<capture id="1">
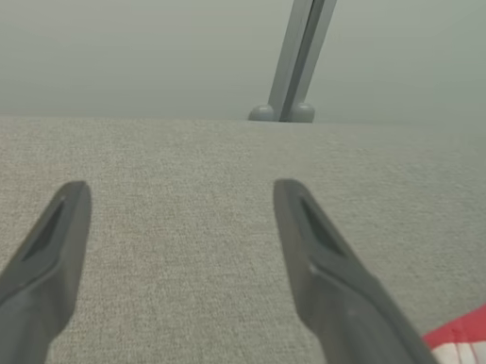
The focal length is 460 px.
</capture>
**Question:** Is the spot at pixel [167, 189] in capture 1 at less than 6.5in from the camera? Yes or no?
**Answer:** No

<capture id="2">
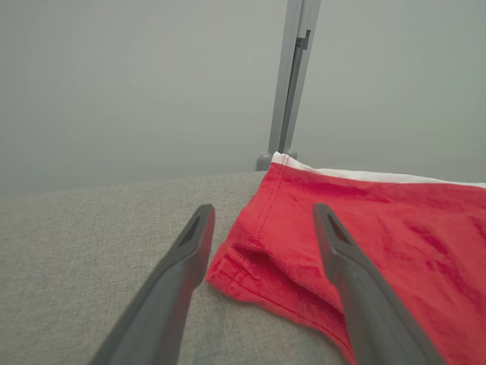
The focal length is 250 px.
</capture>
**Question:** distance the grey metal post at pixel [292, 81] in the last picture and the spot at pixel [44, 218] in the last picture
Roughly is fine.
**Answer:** 19in

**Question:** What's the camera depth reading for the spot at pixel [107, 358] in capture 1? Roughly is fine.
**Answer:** 7in

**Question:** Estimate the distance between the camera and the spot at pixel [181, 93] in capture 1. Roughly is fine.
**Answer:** 26in

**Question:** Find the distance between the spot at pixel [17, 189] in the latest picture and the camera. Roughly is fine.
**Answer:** 19in

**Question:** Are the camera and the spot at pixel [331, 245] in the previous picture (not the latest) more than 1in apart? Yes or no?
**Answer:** Yes

